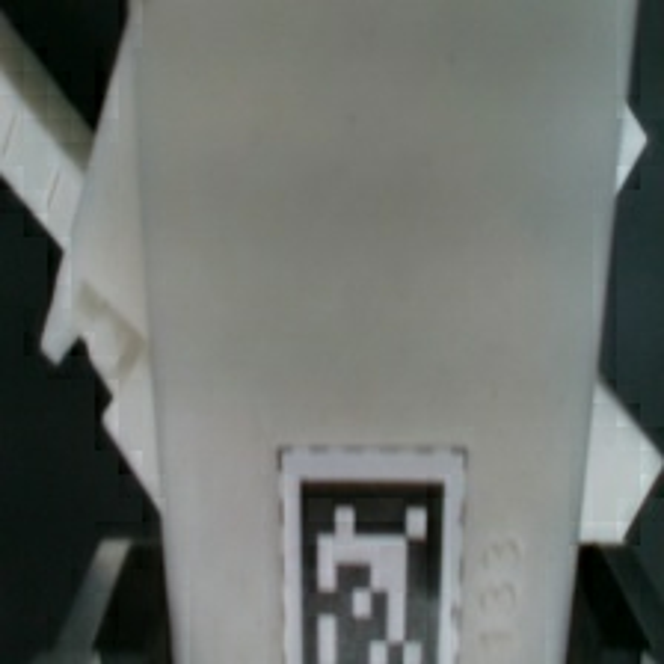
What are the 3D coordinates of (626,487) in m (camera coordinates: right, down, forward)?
(0.065, 0.020, 0.106)

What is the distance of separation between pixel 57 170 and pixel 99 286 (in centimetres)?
12.9

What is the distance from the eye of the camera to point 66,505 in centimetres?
26.0

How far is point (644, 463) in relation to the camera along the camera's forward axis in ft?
0.344

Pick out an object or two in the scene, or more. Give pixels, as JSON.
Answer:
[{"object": "panel", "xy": [357, 297]}]

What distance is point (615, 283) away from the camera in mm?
242

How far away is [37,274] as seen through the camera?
23.5cm

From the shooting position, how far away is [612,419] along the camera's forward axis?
0.340ft

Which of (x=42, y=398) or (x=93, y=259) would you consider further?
(x=42, y=398)

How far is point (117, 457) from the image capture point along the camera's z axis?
25.5cm

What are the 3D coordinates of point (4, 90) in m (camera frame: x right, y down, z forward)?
(-0.139, -0.056, 0.196)

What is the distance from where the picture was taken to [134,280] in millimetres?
100

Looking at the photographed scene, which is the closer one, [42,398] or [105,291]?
[105,291]

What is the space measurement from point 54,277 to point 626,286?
29.1cm

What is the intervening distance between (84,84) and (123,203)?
145mm

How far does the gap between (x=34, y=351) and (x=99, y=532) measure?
0.066 meters

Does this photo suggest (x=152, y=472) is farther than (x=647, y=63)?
No

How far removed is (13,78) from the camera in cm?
19.8
